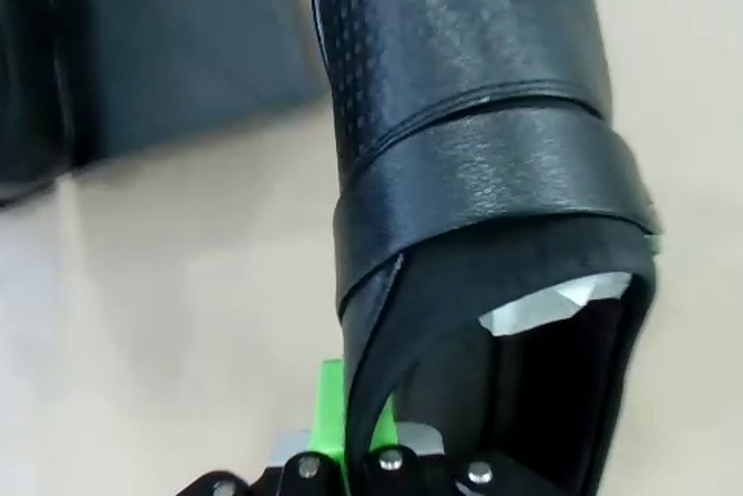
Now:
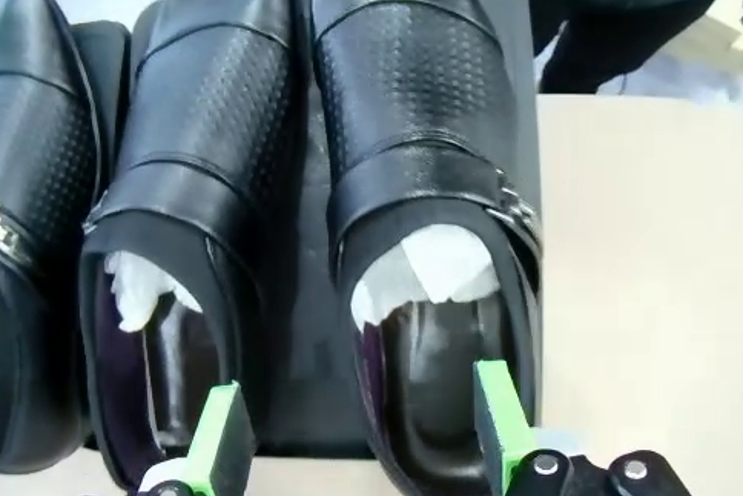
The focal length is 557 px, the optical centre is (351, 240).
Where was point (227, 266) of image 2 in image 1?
out of view
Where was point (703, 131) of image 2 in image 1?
out of view
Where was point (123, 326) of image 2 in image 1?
out of view
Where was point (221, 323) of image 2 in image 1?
out of view
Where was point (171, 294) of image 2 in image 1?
out of view
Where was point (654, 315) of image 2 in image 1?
out of view
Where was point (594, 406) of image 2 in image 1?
hidden
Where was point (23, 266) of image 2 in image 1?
out of view
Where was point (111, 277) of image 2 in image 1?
out of view
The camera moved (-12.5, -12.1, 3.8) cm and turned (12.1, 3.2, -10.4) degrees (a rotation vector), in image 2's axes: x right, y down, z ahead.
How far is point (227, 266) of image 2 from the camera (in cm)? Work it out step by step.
Match in image 1: out of view, so can't triangulate
Estimated depth: about 20.0 cm
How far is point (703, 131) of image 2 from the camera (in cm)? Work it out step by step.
Match in image 1: out of view, so can't triangulate
Estimated depth: about 33.9 cm
